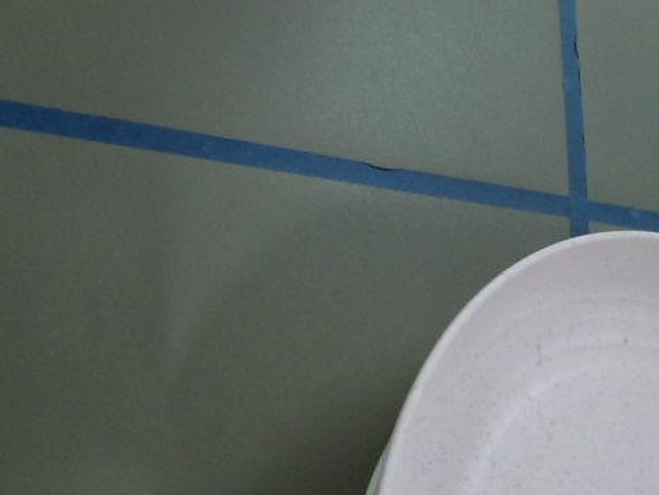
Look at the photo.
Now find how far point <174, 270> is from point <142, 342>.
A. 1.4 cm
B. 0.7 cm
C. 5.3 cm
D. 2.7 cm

D

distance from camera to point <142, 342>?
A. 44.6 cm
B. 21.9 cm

B

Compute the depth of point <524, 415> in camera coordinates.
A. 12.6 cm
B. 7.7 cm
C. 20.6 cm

C

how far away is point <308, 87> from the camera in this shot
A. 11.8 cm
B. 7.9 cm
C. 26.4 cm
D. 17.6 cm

C

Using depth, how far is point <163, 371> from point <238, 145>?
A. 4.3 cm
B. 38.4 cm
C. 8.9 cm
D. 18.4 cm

C

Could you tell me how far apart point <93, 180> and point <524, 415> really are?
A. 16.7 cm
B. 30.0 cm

A

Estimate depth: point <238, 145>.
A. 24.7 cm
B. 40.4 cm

A

